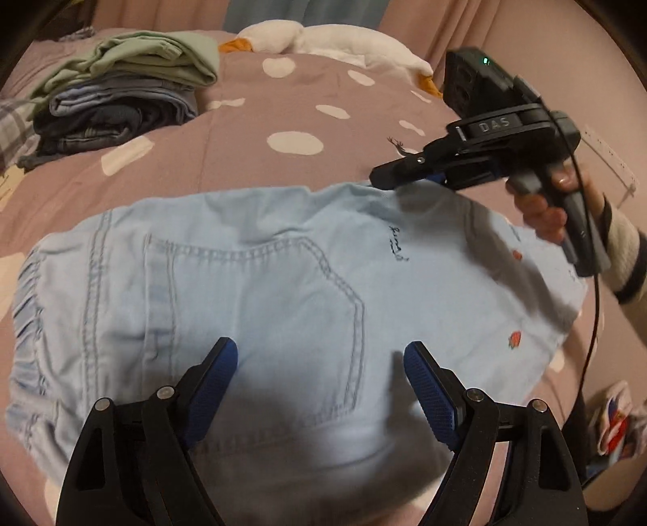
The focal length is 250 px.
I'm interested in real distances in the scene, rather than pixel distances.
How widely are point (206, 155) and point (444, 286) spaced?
0.235 m

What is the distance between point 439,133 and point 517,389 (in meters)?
0.586

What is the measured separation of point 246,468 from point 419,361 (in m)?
0.088

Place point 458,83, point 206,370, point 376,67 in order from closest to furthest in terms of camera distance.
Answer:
point 206,370 < point 458,83 < point 376,67

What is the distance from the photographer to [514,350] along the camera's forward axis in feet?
0.495

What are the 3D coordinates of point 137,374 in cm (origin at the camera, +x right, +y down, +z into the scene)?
(-8.6, 4.5, 8.6)

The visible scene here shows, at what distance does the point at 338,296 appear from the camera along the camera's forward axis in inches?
4.97

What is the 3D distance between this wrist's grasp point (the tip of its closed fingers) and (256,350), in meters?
0.038

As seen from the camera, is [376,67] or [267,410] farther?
[376,67]

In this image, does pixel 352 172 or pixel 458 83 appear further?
pixel 352 172

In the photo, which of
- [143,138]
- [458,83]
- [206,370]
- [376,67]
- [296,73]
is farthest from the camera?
[376,67]

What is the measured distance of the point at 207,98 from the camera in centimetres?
30.0

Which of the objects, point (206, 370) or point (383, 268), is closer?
point (206, 370)

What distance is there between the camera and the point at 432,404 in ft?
0.258

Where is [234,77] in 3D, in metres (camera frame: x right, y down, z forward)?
(-0.165, -0.377, 0.335)

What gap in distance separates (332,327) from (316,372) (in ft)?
0.077

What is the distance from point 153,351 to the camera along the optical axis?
0.094m

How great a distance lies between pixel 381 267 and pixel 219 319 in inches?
3.79

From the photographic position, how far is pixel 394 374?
0.114 metres

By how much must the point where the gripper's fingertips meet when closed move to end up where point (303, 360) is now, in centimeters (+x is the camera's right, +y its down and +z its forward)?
(-0.8, 0.3, -2.3)

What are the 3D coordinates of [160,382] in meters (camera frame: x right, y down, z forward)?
(-0.072, 0.047, 0.086)

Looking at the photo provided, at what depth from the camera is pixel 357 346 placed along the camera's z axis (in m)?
0.115

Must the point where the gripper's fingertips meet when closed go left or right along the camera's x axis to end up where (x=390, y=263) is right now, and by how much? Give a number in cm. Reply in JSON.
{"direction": "right", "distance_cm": 4.3}

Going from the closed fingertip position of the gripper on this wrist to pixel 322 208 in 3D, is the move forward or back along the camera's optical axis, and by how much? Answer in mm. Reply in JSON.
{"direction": "forward", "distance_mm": 25}

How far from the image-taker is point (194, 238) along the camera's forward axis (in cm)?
12.5

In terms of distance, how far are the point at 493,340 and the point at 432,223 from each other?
4.03 inches

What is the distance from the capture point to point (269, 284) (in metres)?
0.125
